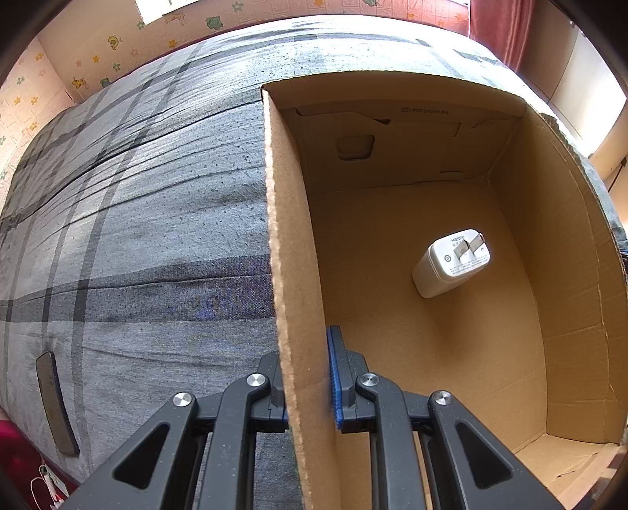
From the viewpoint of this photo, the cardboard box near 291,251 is 82 millimeters away.
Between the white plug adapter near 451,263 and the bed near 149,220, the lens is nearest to the white plug adapter.
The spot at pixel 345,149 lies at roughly 167 millimeters from the camera.
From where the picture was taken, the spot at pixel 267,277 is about 187 millimeters away.
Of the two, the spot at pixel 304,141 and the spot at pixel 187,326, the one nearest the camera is the spot at pixel 304,141.
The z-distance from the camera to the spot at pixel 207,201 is 223 millimeters.
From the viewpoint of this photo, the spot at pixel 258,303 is 181 millimeters away.
